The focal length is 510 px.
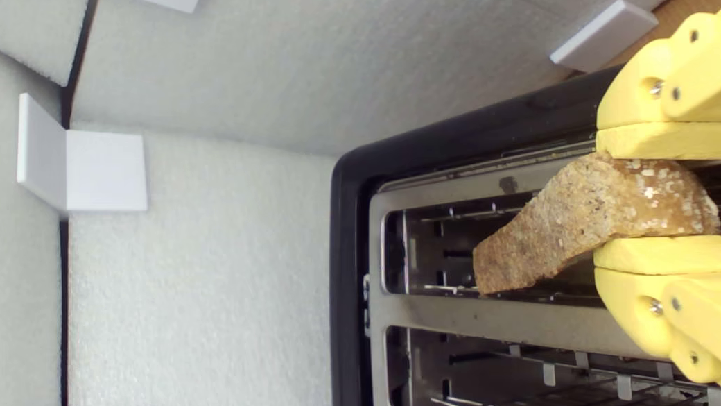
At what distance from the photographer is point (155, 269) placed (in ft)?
1.230

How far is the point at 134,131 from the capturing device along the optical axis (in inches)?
16.36

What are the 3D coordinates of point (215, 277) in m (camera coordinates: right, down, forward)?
(-0.116, 0.060, 0.402)

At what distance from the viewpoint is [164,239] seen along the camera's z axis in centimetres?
38.9

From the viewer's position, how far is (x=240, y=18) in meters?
0.382

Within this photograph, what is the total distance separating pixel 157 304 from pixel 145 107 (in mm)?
173

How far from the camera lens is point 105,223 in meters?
0.367

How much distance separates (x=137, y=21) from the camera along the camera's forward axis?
0.363m

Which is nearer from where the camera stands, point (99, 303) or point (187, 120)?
point (99, 303)

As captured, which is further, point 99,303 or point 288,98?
point 288,98

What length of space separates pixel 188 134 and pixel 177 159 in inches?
1.23

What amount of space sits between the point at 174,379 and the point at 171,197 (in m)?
0.142

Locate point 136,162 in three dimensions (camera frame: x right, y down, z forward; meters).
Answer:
(-0.180, -0.033, 0.400)

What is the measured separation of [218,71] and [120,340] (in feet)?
0.744

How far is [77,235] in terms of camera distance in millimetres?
354

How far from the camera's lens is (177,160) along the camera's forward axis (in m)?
0.424

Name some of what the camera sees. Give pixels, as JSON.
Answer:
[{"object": "brown crust", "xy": [584, 221]}]
